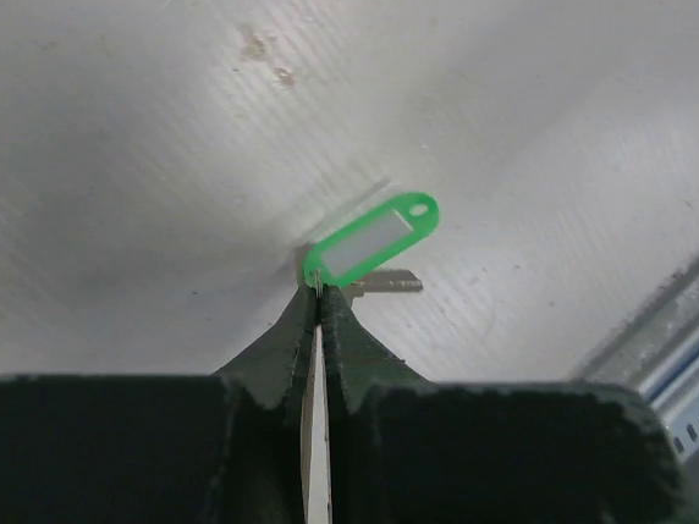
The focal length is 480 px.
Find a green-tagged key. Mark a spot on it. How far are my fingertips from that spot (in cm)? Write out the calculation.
Where the fingertips would meet: at (322, 293), depth ≈ 14.9 cm
Green-tagged key: at (401, 221), depth ≈ 17.4 cm
Ahead = object depth - fingertip depth = 17.4 - 14.9 = 2.5 cm
Right of the fingertips ≈ 2.9 cm
Down from the fingertips ≈ -2.3 cm
Distance = √(ahead² + right² + down²) = √(2.5² + 2.9² + (-2.3)²) = 4.5 cm
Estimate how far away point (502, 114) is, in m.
0.178
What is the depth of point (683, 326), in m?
0.251
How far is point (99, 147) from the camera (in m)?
0.139
